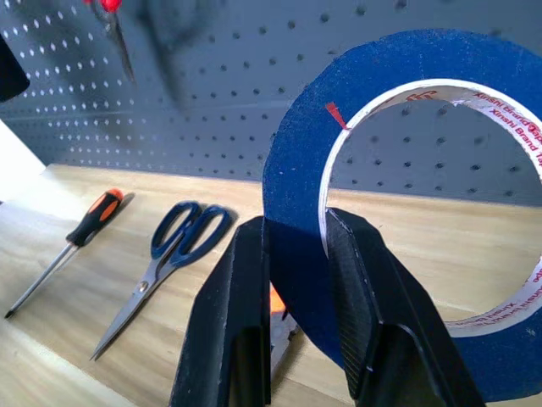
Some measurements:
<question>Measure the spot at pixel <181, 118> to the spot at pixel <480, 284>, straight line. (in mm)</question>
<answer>312 millimeters.</answer>
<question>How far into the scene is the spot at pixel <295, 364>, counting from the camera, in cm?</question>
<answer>23.0 centimeters.</answer>
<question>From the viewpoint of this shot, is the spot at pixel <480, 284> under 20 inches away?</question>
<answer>Yes.</answer>
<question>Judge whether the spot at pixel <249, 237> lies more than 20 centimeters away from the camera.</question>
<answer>No.</answer>
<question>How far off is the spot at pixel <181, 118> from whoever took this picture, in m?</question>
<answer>0.361 meters.</answer>
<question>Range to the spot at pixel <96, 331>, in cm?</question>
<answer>31.2 centimeters.</answer>
